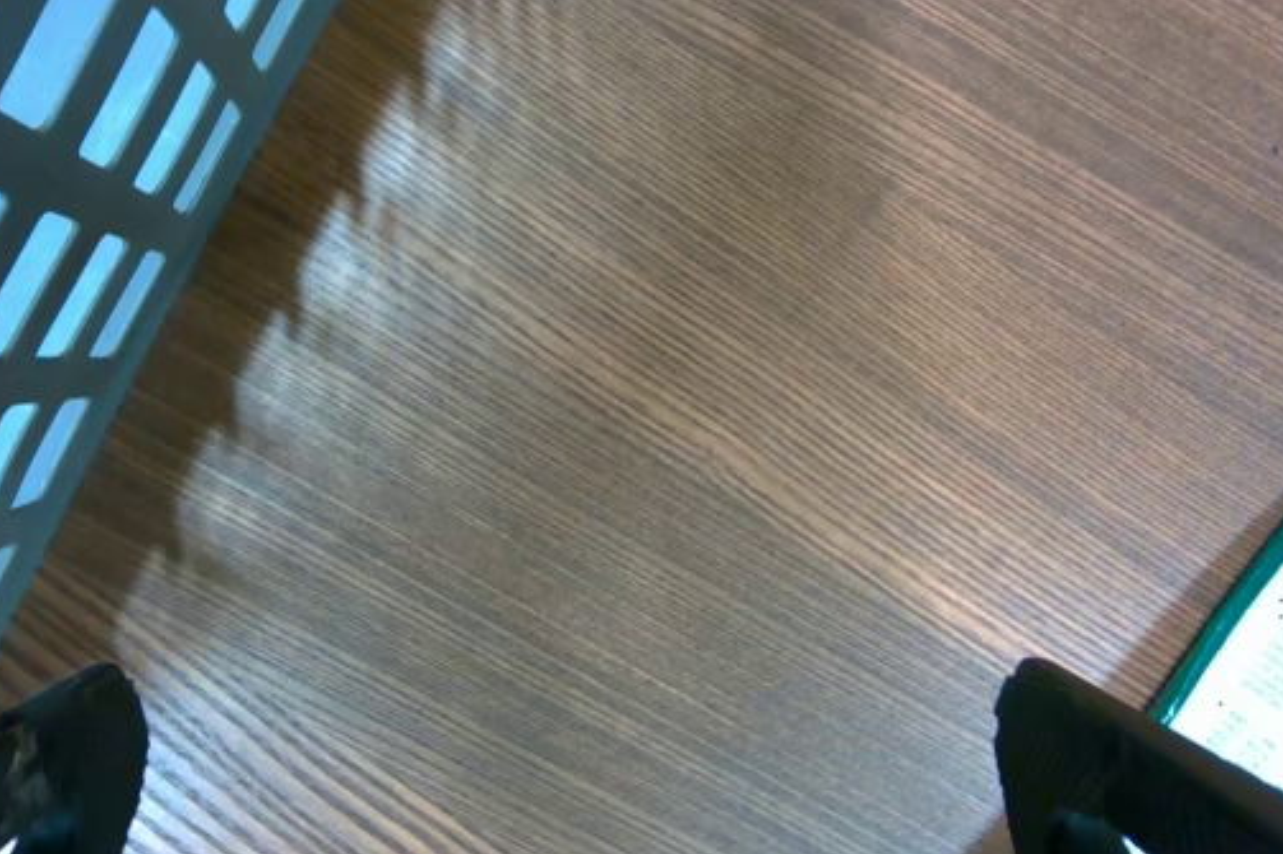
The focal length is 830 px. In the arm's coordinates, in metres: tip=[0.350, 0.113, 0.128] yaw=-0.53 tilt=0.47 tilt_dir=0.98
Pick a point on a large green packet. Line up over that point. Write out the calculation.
Large green packet: pixel (1274, 694)
Spot straight below the gripper: (555, 544)
Gap right in the picture: about 0.214 m
Gap up in the picture: about -0.045 m
Picture right, in the arm's axes = (cos(yaw), sin(yaw)) = (cos(-0.53), sin(-0.53)) = (0.863, -0.506)
Picture up, in the arm's axes = (-sin(yaw), cos(yaw)) = (0.506, 0.863)
Move = gap right * picture right + gap up * picture up = 0.214 * (0.863, -0.506) + (-0.045) * (0.506, 0.863) = (0.162, -0.147) m
New position = tip + move = (0.350, 0.113) + (0.162, -0.147) = (0.512, -0.034) m
Distance to move = sqrt(0.162^2 + (-0.147)^2) = 0.219 m
Lined up before moving (within 0.02 m)? 0.219 >= 0.02, so no
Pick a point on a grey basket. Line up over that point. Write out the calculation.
Grey basket: pixel (21, 100)
Spot straight below the gripper: (555, 544)
Gap right in the picture: about -0.087 m
Gap up in the picture: about 0.083 m
Picture right, in the arm's axes = (cos(yaw), sin(yaw)) = (cos(-0.53), sin(-0.53)) = (0.863, -0.506)
Picture up, in the arm's axes = (-sin(yaw), cos(yaw)) = (0.506, 0.863)
Move = gap right * picture right + gap up * picture up = -0.087 * (0.863, -0.506) + 0.083 * (0.506, 0.863) = (-0.033, 0.116) m
New position = tip + move = (0.350, 0.113) + (-0.033, 0.116) = (0.317, 0.229) m
Distance to move = sqrt((-0.033)^2 + 0.116^2) = 0.121 m
Lined up before moving (within 0.02 m)? 0.121 >= 0.02, so no
